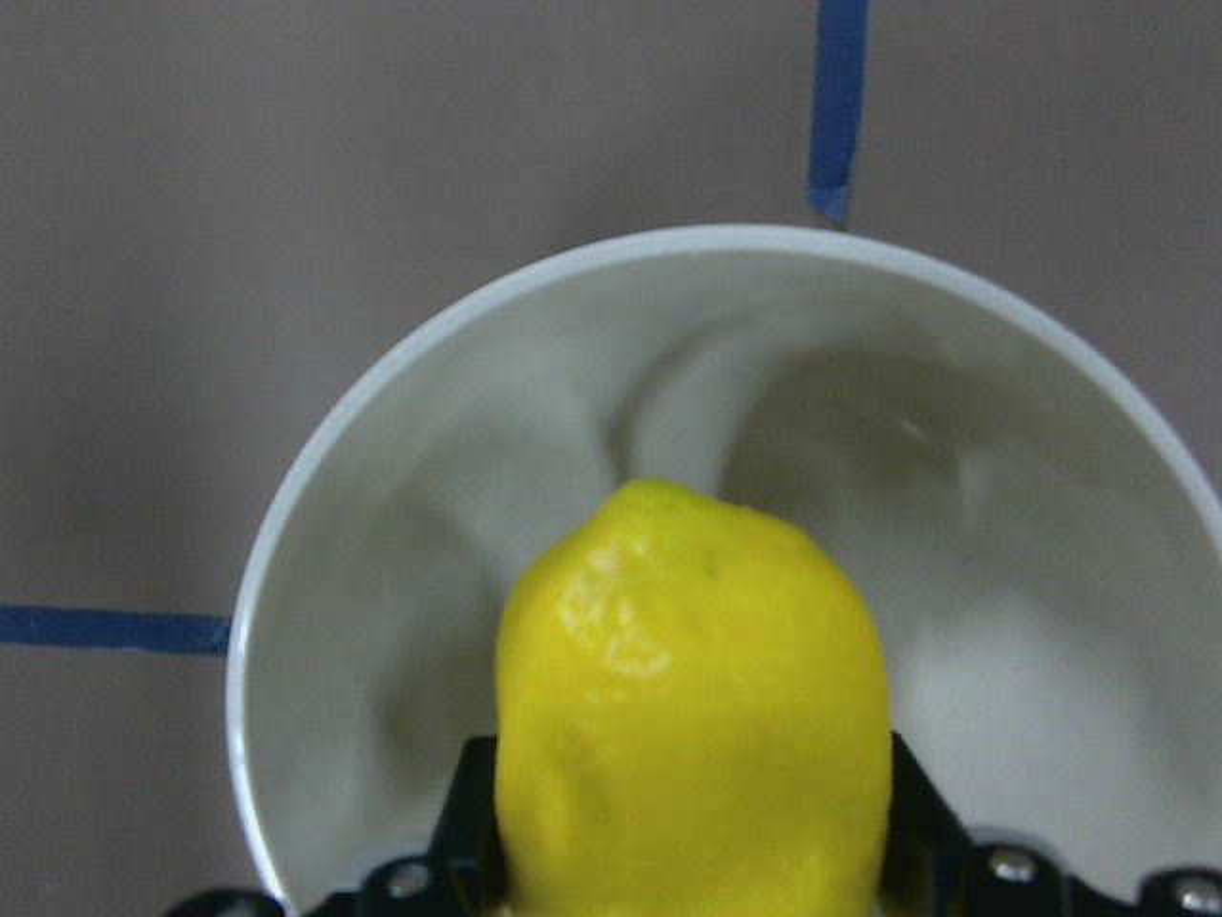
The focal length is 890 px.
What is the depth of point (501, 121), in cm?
18.8
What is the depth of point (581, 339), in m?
0.153
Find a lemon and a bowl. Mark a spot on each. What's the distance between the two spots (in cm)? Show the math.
Lemon: pixel (694, 753), depth: about 11.5 cm
Bowl: pixel (850, 386), depth: about 17.6 cm
Offset in the image plane: about 6.4 cm
Depth offset = 17.6 - 11.5 = 6.1 cm
Total distance = sqrt(offset in the image plane^2 + depth offset^2) = sqrt(6.4^2 + 6.1^2) = 8.8 cm
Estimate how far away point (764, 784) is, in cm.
11.7
